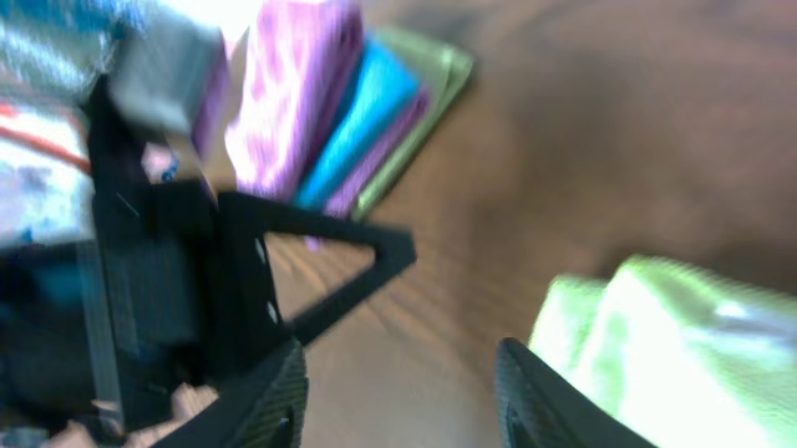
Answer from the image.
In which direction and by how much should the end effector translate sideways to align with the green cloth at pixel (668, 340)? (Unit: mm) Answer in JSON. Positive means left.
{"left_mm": -97}
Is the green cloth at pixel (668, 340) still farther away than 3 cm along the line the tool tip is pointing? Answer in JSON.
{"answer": true}
